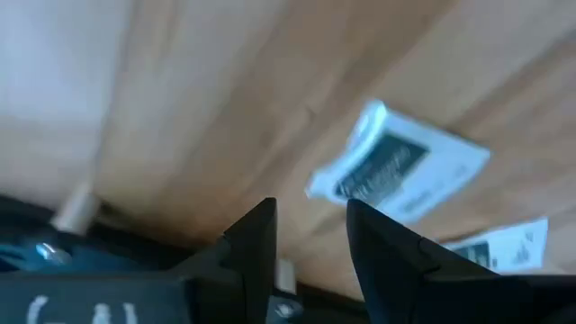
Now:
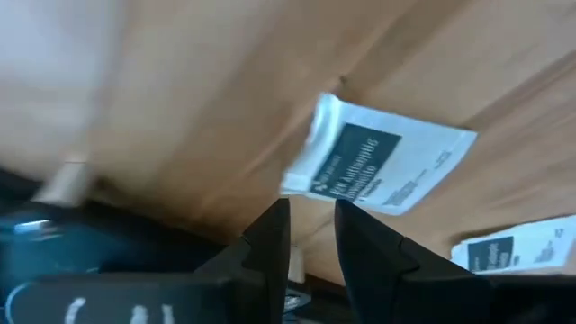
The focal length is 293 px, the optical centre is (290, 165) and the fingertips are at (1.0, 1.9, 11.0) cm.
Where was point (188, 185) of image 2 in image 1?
[188, 204]
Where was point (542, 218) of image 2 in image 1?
[512, 224]
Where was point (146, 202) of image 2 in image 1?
[147, 222]
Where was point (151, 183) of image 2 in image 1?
[153, 204]
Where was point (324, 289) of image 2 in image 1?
[319, 297]
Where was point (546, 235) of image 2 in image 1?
[518, 239]
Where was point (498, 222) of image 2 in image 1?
[473, 229]
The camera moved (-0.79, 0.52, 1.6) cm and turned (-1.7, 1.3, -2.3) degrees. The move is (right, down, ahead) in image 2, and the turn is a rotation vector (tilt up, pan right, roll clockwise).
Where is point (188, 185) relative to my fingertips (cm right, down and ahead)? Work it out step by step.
Same point in image 1: (188, 204)
Lens distortion: small
Corrected for the turn = (188, 204) rotated by (1.7, -1.3, 2.3) degrees = (180, 191)
Parallax in x = 180 − 188 = -8 px, too small to triangulate
Depth by eye ≈ 10.7 cm
Right of the camera = (x − centre x) × depth ÷ focal length = (188 − 290) × 10.7 ÷ 293 = -3.7 cm
Down from the camera = (y − centre y) × depth ÷ focal length = (185 − 165) × 10.7 ÷ 293 = 0.7 cm
From the fingertips = (right, down, depth) − fingertips = (-3.7, 0.7, 10.7) − (1.0, 1.9, 11.0) = (-4.7, -1.2, -0.3) cm
Would closing now pinch that exact spot? maybe
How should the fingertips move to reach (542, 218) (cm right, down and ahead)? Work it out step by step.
Same point in image 1: (512, 224)
Lens distortion: small
Corrected for the turn = (512, 224) rotated by (1.7, -1.3, 2.3) degrees = (498, 223)
Parallax in x = 498 − 542 = -44 px
Pixels from centre = 498 − 290 = 208 px
Depth = (focal length × move right − pixels from centre × move ahead) ÷ parallax = (293 × (-0.79) − 208 × 1.6) ÷ (-44) = (-231.47 − 332.8) ÷ (-44) = -564.27 ÷ (-44) = 12.8 cm
Right of the camera ≈ 11.2 cm
Down from the camera ≈ 2.4 cm
From the fingertips = (right, down, depth) − fingertips = (11.2, 2.4, 12.8) − (1.0, 1.9, 11.0) = (10.2, 0.5, 1.8) cm
Would closing now pinch that exact spot? no
